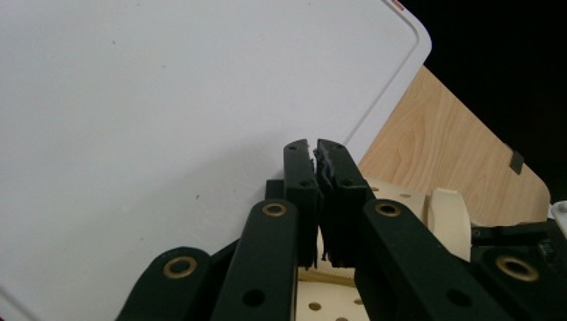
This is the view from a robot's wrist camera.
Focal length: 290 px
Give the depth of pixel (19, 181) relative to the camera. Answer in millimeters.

82

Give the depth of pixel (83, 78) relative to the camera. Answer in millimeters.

100

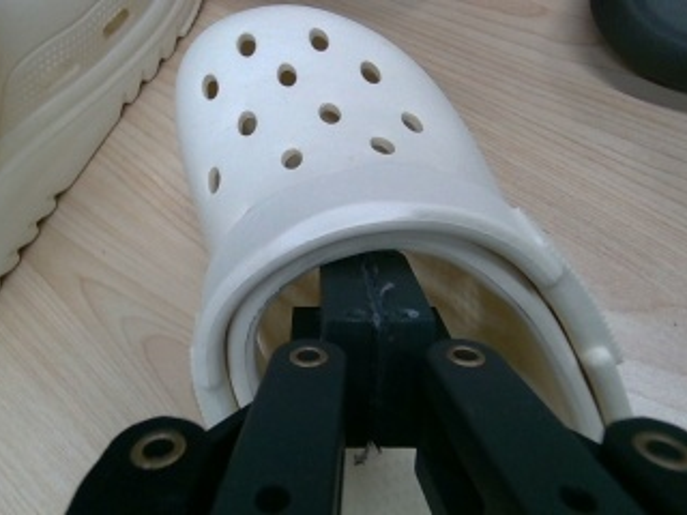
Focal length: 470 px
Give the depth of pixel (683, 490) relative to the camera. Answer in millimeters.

52

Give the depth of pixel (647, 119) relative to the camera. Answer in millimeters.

194

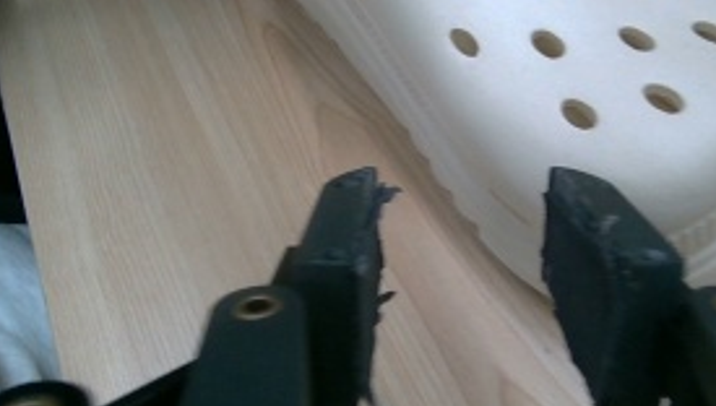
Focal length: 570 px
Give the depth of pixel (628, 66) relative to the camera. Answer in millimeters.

125

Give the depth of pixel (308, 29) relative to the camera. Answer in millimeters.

253

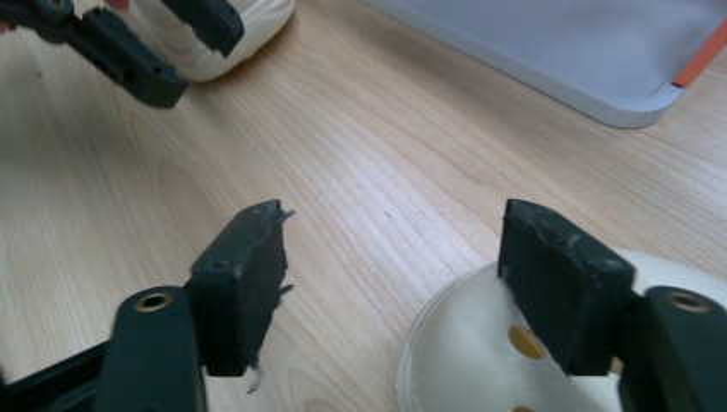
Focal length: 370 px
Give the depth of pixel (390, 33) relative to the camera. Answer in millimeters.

267

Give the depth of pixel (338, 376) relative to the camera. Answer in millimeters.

158

